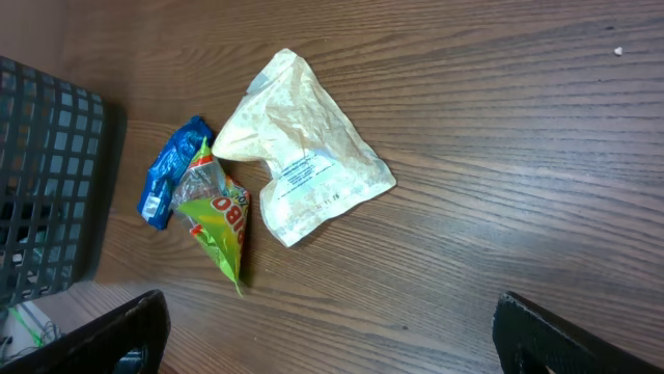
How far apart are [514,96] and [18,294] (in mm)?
706

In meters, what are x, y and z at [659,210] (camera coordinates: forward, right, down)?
(0.229, 0.227, 0.017)

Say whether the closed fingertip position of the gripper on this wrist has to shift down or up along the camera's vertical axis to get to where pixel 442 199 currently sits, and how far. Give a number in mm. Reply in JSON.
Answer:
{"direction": "up", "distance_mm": 22}

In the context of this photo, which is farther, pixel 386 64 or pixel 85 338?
pixel 386 64

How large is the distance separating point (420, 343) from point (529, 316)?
25.3 centimetres

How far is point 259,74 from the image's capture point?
0.425 meters

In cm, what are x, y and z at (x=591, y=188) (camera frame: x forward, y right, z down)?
(24.9, 19.7, 0.2)

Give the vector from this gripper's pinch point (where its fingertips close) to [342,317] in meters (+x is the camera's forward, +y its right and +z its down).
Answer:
(0.250, 0.015, 0.101)

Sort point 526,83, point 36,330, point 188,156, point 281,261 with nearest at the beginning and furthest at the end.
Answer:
1. point 526,83
2. point 281,261
3. point 188,156
4. point 36,330

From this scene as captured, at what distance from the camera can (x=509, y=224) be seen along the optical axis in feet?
0.900

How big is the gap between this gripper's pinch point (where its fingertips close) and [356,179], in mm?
237

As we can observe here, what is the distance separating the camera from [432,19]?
0.326 m

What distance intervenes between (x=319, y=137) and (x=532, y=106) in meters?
0.189

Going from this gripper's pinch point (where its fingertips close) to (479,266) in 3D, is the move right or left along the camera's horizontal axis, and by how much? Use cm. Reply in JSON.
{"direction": "right", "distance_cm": 12.8}

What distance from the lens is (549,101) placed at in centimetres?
26.8

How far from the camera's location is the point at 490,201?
0.284 metres

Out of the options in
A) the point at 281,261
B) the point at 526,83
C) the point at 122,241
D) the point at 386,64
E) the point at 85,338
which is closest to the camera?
the point at 85,338

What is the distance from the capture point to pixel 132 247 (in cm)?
55.4

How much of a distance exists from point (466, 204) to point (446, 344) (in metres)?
0.123

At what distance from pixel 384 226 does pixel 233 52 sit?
32.7cm

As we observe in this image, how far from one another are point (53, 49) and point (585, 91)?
106.8cm

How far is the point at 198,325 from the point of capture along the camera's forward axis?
17.88 inches

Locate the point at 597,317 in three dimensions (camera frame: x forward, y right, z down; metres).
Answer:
(0.240, 0.194, 0.095)

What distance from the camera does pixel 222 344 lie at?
0.428 m

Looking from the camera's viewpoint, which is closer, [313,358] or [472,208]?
[472,208]

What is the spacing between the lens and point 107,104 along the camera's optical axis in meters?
0.575
